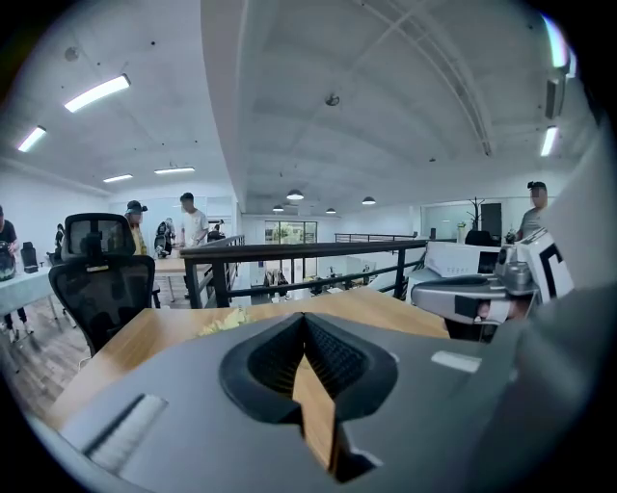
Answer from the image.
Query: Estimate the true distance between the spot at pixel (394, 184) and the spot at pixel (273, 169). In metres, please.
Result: 5.10 meters
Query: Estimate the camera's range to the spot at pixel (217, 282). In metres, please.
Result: 0.65 meters
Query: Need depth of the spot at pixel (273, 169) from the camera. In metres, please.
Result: 5.15 meters
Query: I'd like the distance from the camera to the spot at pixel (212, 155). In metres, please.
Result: 3.66 meters
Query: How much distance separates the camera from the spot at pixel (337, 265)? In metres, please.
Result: 8.80 meters
